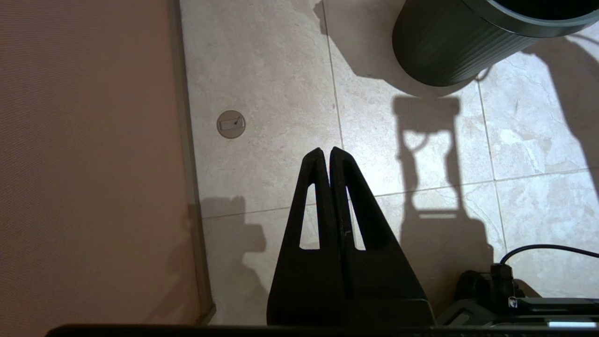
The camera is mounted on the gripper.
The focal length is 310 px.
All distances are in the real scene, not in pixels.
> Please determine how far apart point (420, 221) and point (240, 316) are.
From point (420, 221) to point (240, 316) it is 0.412 meters.
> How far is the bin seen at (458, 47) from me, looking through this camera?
The depth at the bin seen at (458, 47) is 0.467 meters.
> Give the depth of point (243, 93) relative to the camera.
The estimated depth of point (243, 93) from the camera is 0.636 meters.
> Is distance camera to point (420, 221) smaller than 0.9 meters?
yes
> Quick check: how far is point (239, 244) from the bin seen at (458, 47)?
Measured in 3D, the distance from point (239, 244) to the bin seen at (458, 47) is 0.522 meters.
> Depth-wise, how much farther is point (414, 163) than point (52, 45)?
The depth gap between point (52, 45) and the farther point (414, 163) is 0.348 meters.
